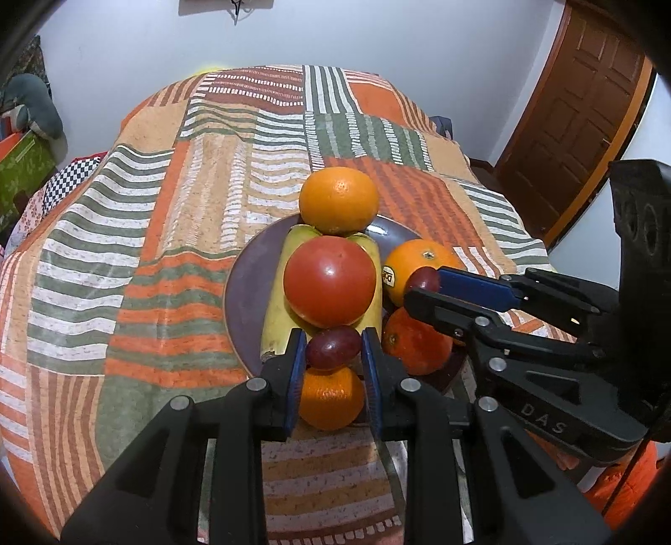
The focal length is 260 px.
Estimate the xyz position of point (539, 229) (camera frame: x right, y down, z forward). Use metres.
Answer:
(1.516, -0.310, 1.478)

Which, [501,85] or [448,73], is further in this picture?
[501,85]

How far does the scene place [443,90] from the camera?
1.205m

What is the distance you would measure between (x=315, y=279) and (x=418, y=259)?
0.298 feet

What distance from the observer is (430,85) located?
116.1 cm

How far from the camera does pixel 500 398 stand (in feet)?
0.230

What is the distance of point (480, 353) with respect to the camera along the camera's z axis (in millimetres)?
86

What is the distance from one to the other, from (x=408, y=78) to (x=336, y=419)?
1.566 m

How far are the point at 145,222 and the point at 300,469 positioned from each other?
0.261 meters

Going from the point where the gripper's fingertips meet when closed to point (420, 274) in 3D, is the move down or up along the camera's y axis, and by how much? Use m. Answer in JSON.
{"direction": "up", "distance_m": 0.032}

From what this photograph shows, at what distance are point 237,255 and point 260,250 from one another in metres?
0.019

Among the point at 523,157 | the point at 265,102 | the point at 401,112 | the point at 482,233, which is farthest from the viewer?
the point at 523,157

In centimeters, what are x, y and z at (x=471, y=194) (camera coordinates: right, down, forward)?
(20.3, -11.4, 33.9)

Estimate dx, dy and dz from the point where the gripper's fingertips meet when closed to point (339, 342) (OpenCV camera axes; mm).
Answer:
(1, -3, -20)

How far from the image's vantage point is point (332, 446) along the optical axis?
128 millimetres

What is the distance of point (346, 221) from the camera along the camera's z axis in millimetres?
195

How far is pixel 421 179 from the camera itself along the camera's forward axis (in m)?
0.330

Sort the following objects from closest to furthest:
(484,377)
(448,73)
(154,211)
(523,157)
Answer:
(484,377), (154,211), (448,73), (523,157)

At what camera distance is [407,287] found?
145 mm

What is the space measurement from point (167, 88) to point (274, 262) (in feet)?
1.410

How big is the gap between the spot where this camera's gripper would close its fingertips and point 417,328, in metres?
0.050

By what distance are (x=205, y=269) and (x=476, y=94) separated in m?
1.909

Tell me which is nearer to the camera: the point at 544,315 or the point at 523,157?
the point at 544,315

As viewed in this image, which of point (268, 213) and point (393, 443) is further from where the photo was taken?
point (268, 213)

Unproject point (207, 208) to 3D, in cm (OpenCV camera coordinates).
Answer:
(-12.6, -6.0, 22.4)

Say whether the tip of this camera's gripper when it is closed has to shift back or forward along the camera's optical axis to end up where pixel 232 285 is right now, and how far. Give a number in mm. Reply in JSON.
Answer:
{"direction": "forward", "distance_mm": 46}

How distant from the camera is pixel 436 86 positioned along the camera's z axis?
1171mm
